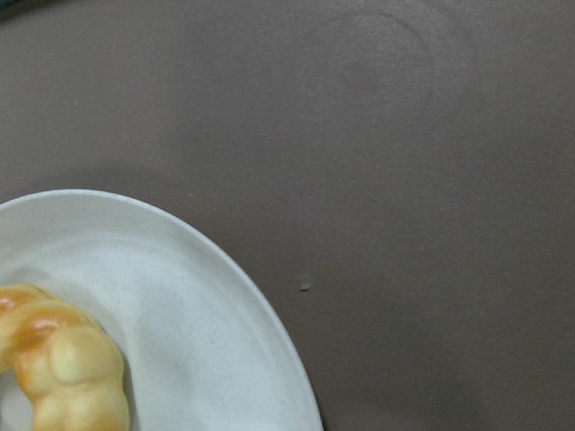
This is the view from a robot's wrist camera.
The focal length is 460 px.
The depth of the point at column 239, row 99 is 19.5 centimetres.
In camera coordinates, the point at column 289, row 306 has a depth of 18.5 centimetres.
The distance between the camera and the point at column 342, row 150 comes out to 18.4 centimetres.
The distance between the camera and the point at column 154, row 25 comes out to 20.6 centimetres.
Measured point to point, the point at column 98, row 272 and the point at column 342, row 150 are 11.0 centimetres apart.
The Euclidean distance from the point at column 482, row 384 to the point at column 270, row 254 measures 9.2 centimetres.
The direct distance between the point at column 239, row 99 and the point at column 289, row 306 works out to 8.8 centimetres.
